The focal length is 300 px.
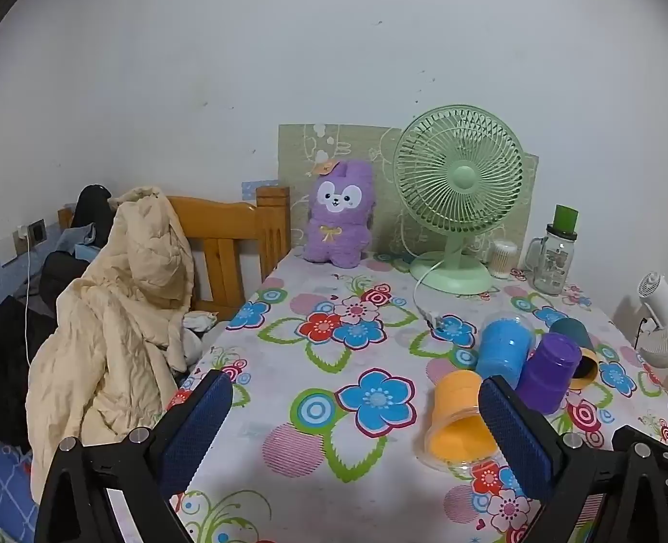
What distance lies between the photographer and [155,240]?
1.846ft

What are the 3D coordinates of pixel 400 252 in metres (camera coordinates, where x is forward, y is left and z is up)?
(0.677, -0.153, 0.044)

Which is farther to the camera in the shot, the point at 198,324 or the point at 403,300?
the point at 198,324

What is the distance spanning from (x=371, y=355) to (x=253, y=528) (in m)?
0.245

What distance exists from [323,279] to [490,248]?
0.374m

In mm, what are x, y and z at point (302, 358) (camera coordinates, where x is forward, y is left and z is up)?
(346, 39, -104)

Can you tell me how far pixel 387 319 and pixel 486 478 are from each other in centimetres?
27.3

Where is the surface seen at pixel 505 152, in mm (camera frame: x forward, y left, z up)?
(366, -253, 184)

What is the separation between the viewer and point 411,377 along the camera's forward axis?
0.316 metres

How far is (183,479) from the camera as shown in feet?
0.206

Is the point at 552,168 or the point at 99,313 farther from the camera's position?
the point at 552,168

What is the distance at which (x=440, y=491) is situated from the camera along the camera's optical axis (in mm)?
183

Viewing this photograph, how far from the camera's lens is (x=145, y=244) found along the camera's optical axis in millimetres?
535

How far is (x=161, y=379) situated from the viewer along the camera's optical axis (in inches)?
15.41

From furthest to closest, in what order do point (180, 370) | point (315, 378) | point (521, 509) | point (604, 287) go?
point (604, 287) > point (180, 370) > point (315, 378) > point (521, 509)

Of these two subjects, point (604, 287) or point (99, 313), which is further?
point (604, 287)

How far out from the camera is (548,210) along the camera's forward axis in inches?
22.25

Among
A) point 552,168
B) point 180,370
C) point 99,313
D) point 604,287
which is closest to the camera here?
point 99,313

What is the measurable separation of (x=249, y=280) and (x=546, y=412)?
0.711 meters

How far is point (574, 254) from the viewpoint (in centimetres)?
58.6

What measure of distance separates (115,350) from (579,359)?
578mm

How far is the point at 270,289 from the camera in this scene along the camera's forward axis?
503mm

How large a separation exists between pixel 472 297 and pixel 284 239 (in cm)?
41.7
